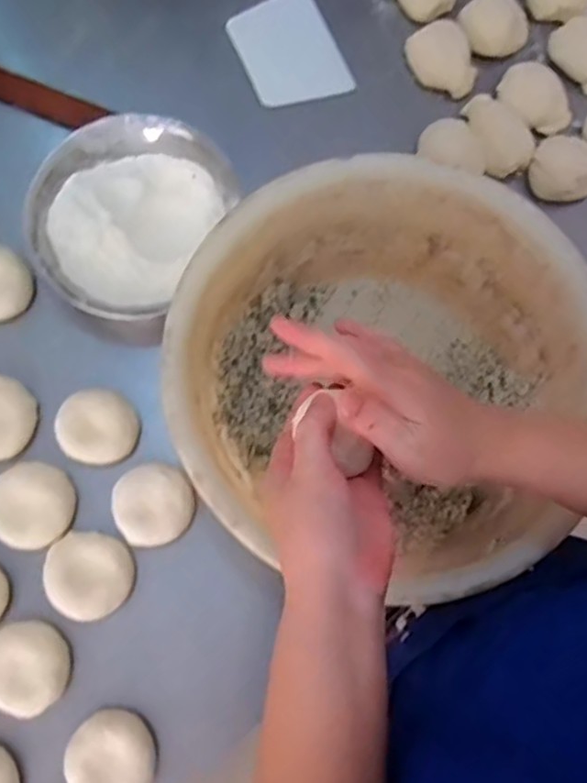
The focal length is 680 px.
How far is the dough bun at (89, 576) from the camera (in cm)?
56.7
